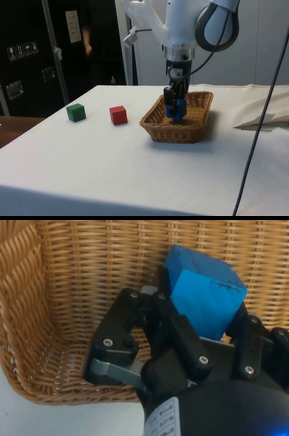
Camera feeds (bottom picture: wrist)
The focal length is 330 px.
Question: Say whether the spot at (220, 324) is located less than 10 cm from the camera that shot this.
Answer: No.

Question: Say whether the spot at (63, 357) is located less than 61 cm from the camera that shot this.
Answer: Yes.

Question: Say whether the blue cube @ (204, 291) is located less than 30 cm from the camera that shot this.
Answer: Yes.

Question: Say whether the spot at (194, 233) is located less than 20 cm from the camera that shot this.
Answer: No.

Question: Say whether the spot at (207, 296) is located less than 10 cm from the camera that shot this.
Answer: No.

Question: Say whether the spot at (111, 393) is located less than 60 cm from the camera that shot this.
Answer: Yes.

